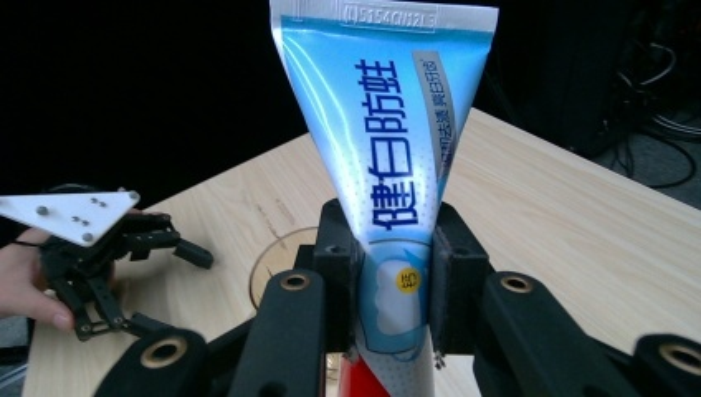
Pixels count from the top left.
- Checking: how far is the tube at pixel 389,157 from the point at 377,19? Roughly is fine. Reply in plain English.
- Roughly 4 cm.
- Checking: how far is the point at 544,330 from the point at 543,45? Roughly is fine. Reply in plain English.
- Roughly 139 cm.
- Checking: how far is the point at 281,207 from the point at 574,131? Roughly is fine. Reply in plain English.
- Roughly 121 cm.
- Checking: how far is the point at 529,250 from the point at 45,253? Roughly is fine. Reply in plain English.
- Roughly 42 cm.
- How far away does the tube at pixel 389,157 sit from the point where this was shot? Roughly is fine. Reply in plain English.
- Somewhere near 9 cm.
- camera-to-point at 543,45 minus camera-to-point at 544,330? Roughly is fine. Reply in plain English.
- Roughly 113 cm farther from the camera.
- Which one is closer up, the point at 281,207 or the point at 377,19? Reply in plain English.
- Pretty sure it's the point at 377,19.
